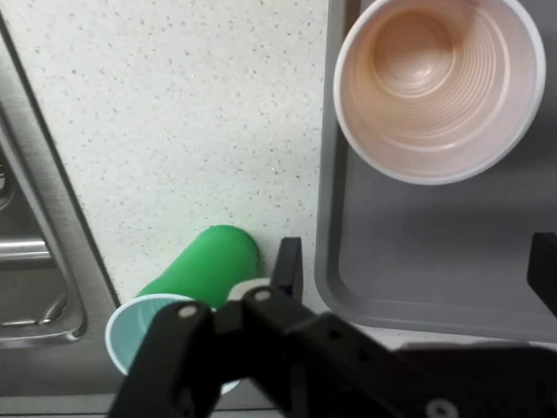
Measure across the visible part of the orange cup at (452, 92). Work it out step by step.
Physical size: about 9.2 cm
Edge pixels: (333, 92), (543, 92)
Size in pixels = 543 - 333 = 210 px
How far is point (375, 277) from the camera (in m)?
0.384
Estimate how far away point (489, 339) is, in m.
0.396
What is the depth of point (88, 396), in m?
0.479
